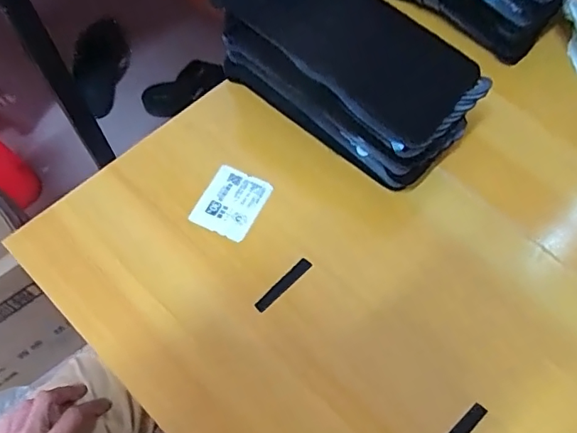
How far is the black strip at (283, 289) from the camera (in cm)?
37.8
